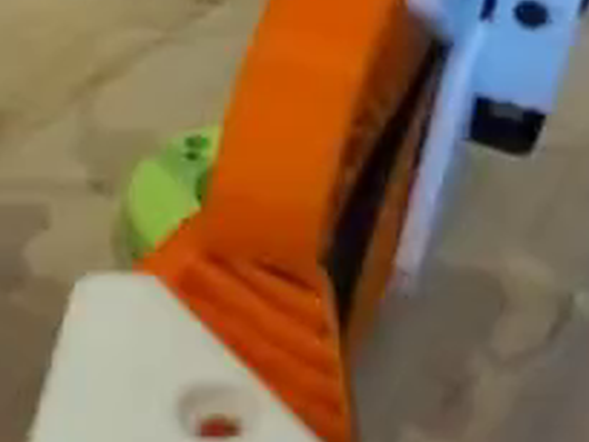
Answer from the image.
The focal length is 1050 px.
foreground pick, the spot at pixel (x=328, y=24) vs the spot at pixel (x=550, y=139) = spot at pixel (x=328, y=24)
foreground pick, the spot at pixel (x=478, y=429) vs the spot at pixel (x=12, y=4) = spot at pixel (x=478, y=429)
foreground pick, the spot at pixel (x=208, y=87) vs the spot at pixel (x=7, y=314) = spot at pixel (x=7, y=314)
depth reading for the spot at pixel (x=165, y=1) (centimeters) = 54.6
